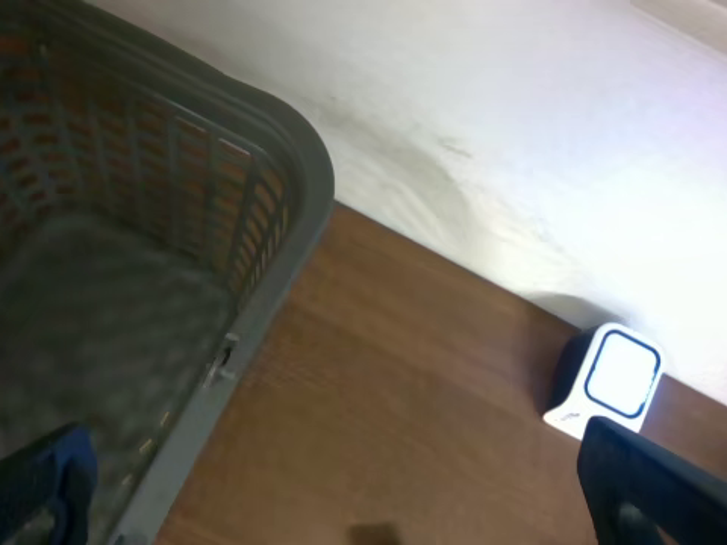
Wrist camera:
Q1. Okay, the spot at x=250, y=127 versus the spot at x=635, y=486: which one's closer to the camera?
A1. The spot at x=635, y=486.

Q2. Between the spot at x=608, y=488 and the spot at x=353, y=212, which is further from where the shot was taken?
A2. The spot at x=353, y=212.

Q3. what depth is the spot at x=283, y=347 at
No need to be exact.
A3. 55 cm.

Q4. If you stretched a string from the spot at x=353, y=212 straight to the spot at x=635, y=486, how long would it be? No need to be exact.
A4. 58 cm.

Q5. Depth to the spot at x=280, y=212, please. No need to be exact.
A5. 34 cm.

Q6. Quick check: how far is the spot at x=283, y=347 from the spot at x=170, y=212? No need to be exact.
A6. 19 cm.

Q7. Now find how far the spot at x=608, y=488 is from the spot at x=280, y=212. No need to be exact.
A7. 29 cm.

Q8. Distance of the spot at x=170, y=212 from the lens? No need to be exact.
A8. 46 cm.

